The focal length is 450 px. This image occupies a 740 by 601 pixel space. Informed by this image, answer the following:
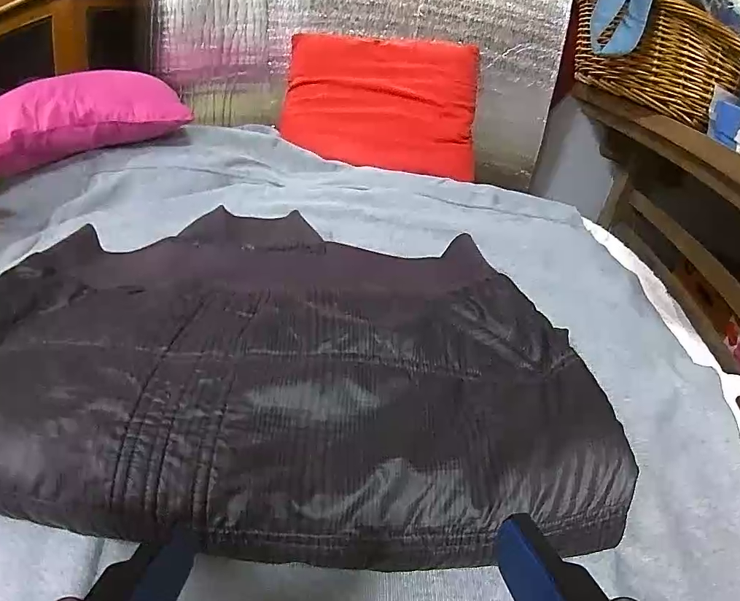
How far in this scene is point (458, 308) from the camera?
0.361 meters

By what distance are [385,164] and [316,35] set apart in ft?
1.251

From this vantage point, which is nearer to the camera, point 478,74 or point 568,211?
point 568,211

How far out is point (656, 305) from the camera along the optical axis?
1.790 feet

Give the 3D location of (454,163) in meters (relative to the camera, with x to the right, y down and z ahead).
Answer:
(0.170, -0.281, 0.866)

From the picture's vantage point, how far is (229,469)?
0.213 meters

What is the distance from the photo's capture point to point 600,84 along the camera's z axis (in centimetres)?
74.7

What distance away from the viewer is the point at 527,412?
270 mm

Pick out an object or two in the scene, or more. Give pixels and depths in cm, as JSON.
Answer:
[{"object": "folded dark jacket", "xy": [261, 404], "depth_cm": 24.4}]

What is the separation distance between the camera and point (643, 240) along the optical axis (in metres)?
0.976

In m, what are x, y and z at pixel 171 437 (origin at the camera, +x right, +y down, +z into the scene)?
(-0.108, 0.071, 0.218)

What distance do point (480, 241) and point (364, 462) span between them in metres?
0.422

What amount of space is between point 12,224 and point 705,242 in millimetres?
1308

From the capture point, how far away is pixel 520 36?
0.856 meters

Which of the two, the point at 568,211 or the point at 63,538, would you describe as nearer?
the point at 63,538

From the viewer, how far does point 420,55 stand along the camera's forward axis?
2.884 feet

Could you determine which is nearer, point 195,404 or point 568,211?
point 195,404

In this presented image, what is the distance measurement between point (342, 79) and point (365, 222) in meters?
0.474
